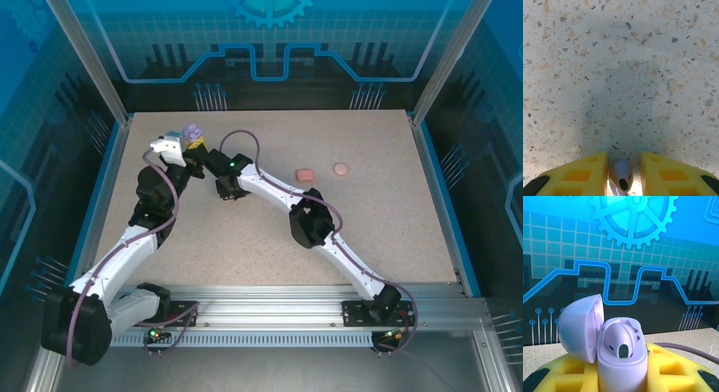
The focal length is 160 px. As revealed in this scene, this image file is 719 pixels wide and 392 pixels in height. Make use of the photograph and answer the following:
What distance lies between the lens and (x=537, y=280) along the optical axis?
45.8 centimetres

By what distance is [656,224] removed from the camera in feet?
1.709

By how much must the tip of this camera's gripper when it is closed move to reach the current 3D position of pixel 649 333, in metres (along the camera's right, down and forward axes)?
(0.125, 0.136, 0.600)

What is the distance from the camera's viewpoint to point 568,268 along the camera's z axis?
476mm

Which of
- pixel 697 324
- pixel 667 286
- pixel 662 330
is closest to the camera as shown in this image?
pixel 667 286

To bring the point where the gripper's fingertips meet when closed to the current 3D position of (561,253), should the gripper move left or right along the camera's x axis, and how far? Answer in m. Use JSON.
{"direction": "left", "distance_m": 0.173}

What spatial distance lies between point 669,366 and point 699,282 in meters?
0.696

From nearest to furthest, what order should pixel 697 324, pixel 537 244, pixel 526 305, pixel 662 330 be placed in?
1. pixel 537 244
2. pixel 526 305
3. pixel 662 330
4. pixel 697 324

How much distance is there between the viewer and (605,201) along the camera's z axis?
1.456 ft

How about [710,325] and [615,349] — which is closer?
[615,349]

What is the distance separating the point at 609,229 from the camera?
47.6cm

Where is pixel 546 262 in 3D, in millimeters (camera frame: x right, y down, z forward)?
(-212, -90, 448)

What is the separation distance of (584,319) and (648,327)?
2.117ft

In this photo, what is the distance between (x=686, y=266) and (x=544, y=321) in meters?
0.558

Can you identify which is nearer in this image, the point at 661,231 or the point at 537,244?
the point at 537,244

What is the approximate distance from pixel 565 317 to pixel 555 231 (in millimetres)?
433

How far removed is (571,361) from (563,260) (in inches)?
17.24

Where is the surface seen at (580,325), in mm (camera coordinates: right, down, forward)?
(-16, 12, 61)

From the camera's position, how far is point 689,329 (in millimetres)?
777

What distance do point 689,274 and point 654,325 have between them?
10.14 inches

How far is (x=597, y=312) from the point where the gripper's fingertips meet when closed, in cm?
2.8

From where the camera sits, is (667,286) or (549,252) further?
(667,286)

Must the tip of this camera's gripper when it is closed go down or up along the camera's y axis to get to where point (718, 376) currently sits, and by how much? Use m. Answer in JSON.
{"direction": "down", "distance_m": 0.240}

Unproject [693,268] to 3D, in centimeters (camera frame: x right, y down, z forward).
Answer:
(29.4, -10.5, 64.2)

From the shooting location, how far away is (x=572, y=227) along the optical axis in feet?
1.439

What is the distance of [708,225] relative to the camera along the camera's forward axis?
58.9 centimetres

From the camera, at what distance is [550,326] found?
524 mm
